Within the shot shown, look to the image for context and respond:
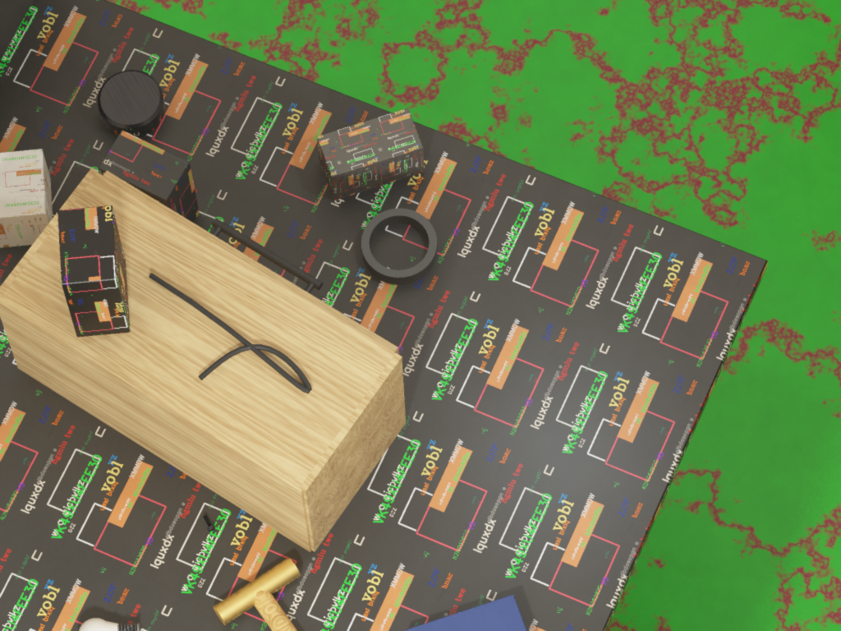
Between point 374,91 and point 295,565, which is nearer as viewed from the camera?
point 295,565

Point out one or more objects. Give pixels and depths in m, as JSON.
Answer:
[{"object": "hammer", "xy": [261, 597], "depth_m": 4.098}]

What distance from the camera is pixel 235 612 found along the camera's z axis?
13.435ft

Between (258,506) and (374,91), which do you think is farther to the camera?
(374,91)

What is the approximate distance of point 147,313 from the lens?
4.04 meters

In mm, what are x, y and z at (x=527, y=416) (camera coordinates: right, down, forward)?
(134, 127, 4210)

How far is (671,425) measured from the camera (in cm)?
420.2

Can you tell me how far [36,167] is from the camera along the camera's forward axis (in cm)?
425.6

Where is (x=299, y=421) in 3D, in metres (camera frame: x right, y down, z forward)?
(-0.143, 0.125, 3.978)

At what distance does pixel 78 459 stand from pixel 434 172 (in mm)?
590

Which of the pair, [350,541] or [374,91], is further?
[374,91]

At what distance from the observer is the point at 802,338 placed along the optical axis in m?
5.01

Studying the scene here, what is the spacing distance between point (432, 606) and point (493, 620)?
82 mm

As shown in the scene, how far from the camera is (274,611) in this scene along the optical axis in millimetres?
4091

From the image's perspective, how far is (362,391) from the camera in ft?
13.10

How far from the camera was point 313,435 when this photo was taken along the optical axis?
13.028ft

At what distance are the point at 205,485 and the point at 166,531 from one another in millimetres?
76

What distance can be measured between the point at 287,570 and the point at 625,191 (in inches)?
47.70
